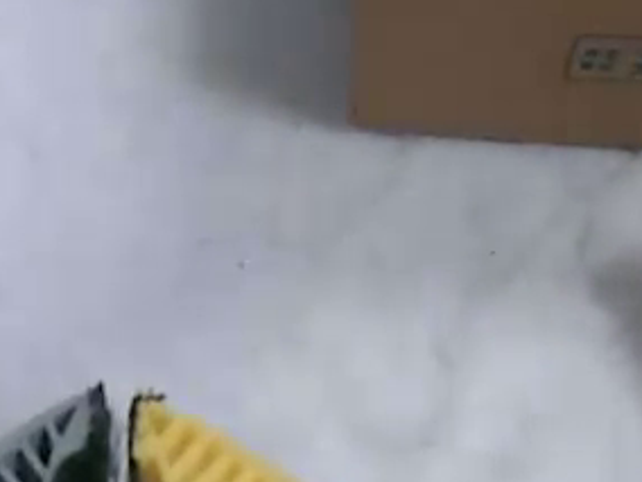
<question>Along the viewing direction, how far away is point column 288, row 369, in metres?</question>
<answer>0.175 metres.</answer>
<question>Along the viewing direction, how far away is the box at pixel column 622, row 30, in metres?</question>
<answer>0.158 metres.</answer>
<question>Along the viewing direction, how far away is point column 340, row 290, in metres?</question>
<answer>0.181 metres.</answer>
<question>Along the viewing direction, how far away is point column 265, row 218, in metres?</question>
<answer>0.187 metres.</answer>
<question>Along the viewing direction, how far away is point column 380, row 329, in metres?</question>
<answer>0.177 metres.</answer>
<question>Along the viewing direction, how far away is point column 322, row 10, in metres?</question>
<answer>0.206 metres.</answer>
